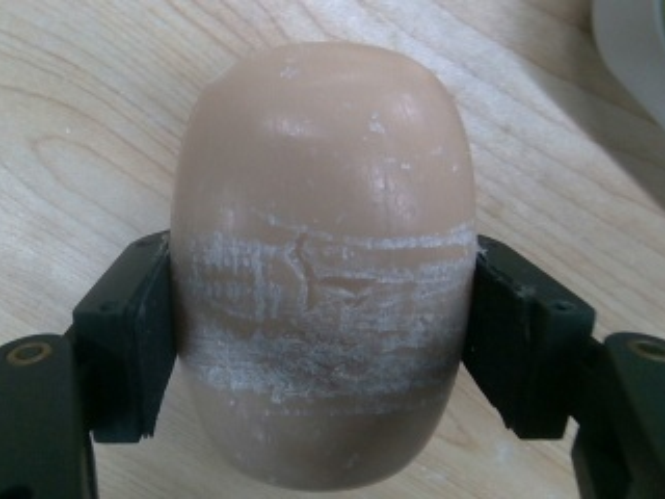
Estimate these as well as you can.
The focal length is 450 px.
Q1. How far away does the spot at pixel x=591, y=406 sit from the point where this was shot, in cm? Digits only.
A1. 7.3

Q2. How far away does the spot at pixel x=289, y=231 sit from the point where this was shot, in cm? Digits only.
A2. 7.0

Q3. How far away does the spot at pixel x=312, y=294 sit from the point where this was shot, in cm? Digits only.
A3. 7.3

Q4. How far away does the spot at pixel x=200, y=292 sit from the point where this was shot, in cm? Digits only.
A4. 7.7

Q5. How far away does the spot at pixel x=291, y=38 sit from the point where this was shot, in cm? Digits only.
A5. 10.7

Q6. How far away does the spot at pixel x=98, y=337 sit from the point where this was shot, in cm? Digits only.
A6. 6.4

